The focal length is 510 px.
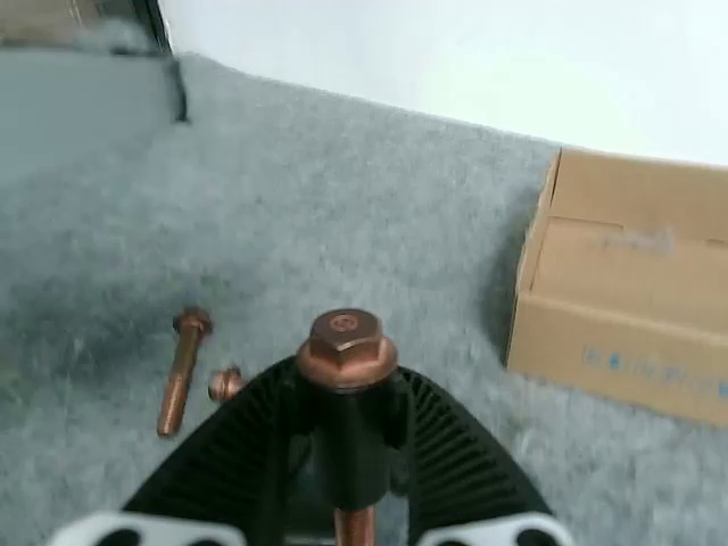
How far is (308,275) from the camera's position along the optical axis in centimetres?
32.7

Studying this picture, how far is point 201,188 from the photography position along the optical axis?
1.389 feet

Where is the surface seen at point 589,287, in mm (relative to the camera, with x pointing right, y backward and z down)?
(124, -304, 8)

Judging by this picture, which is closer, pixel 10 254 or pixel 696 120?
pixel 10 254

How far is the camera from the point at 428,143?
0.48 meters

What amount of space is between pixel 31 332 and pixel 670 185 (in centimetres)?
39.2

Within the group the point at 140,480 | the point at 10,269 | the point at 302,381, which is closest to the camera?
the point at 302,381

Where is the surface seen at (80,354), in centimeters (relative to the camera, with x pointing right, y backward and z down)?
(-16.3, -28.0, 4.4)

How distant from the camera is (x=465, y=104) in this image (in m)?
0.51

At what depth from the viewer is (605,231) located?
0.35 meters

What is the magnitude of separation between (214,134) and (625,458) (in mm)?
452

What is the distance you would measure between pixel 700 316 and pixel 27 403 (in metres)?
0.35

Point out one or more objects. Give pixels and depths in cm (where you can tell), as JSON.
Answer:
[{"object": "copper bolt", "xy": [347, 346], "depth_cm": 10.7}, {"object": "black sleeve", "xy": [347, 446], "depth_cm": 11.3}, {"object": "open cardboard box", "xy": [637, 312]}]

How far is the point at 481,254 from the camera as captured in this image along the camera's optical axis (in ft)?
1.11

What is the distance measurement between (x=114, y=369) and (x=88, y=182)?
9.19 inches

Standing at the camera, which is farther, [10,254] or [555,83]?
[555,83]

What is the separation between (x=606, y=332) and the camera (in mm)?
220

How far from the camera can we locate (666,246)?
332 mm
